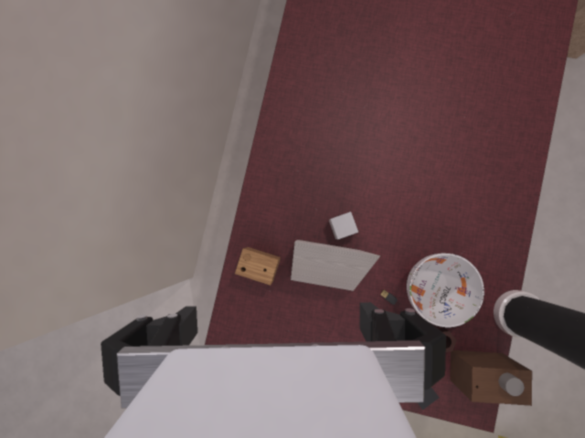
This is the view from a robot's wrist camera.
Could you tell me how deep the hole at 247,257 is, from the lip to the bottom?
4 millimeters.
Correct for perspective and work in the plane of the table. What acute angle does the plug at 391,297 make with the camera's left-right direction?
37 deg.
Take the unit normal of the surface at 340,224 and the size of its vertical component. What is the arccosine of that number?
0 deg.
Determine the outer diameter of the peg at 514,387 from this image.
29 millimeters.
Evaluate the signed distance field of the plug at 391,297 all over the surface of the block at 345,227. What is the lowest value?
128 millimeters.
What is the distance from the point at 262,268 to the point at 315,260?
115 millimeters.
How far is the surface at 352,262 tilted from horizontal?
64 deg.
